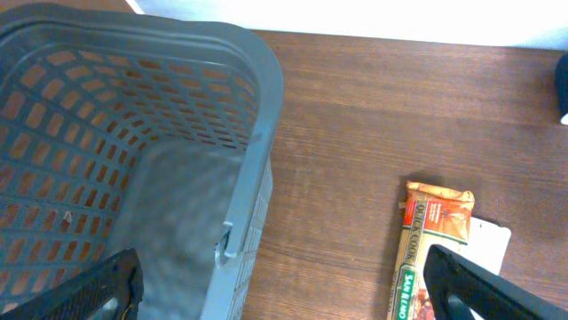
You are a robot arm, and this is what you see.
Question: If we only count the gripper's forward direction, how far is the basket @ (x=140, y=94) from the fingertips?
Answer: 28.7 cm along the approach axis.

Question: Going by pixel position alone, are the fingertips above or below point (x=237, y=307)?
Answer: In the photo, the fingertips are above point (x=237, y=307).

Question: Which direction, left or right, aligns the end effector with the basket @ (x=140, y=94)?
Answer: Easy: left.

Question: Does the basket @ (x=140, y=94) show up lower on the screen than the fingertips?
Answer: No.

